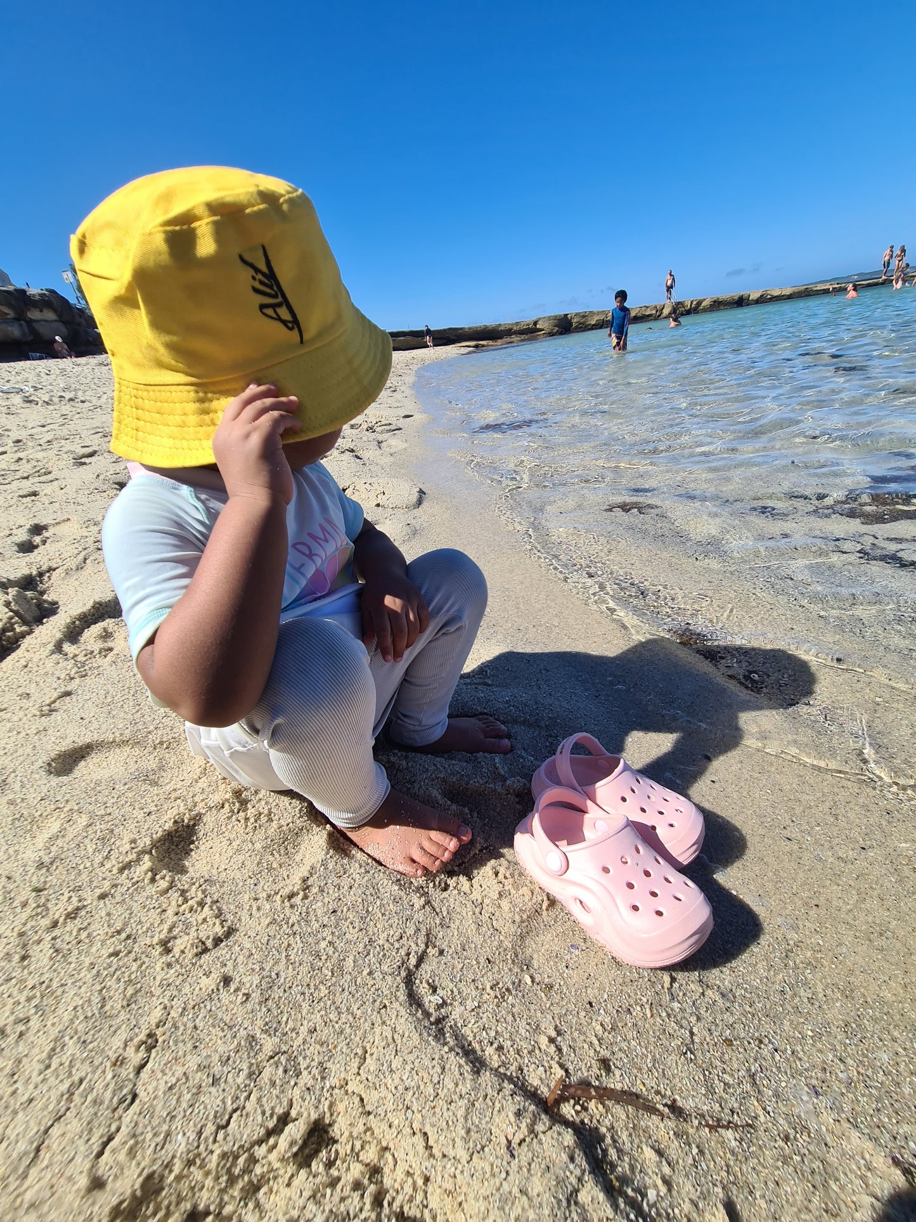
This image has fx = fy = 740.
| the yellow bucket hat real width | 21.5 cm. |
| the yellow bucket hat depth estimate | 46.6 cm. |
| width of the pink croc located at (611, 881) | 7.2 cm. |
